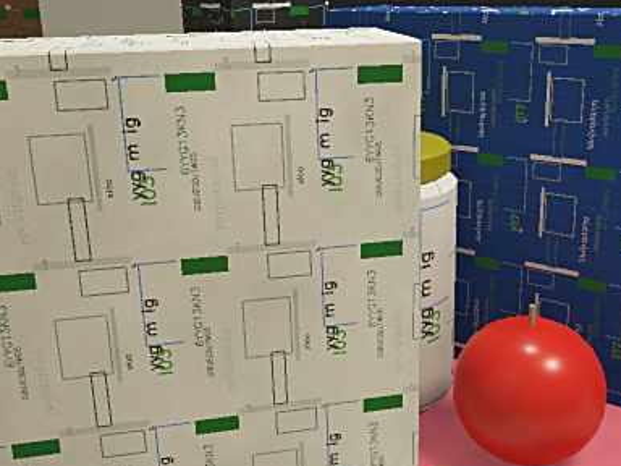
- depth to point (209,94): 230 millimetres.
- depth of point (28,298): 241 millimetres.
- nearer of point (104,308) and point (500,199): Point (104,308).
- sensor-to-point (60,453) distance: 259 millimetres.
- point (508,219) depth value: 409 millimetres.
